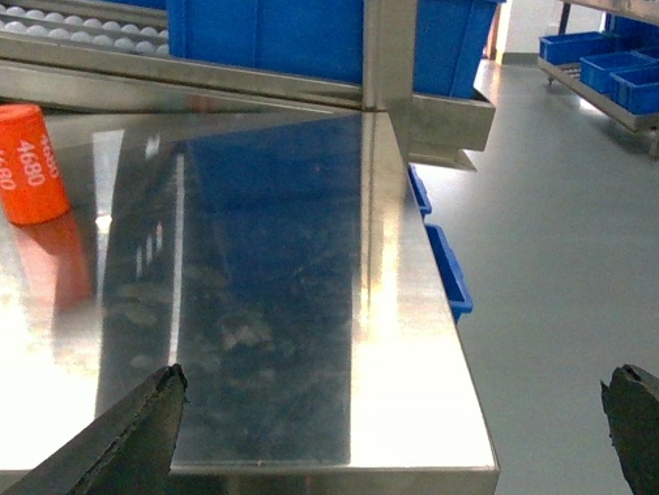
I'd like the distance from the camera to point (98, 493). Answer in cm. I'd estimate 7.4 centimeters.
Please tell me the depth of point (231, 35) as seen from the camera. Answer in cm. I'd estimate 76.0 centimeters.
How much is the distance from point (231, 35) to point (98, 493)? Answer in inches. Straight line: 30.4 inches.
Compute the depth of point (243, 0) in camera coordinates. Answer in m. I'd say 0.734 meters.
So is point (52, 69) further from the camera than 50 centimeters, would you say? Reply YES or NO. YES
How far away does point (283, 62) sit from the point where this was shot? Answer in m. About 0.774 meters from the camera.
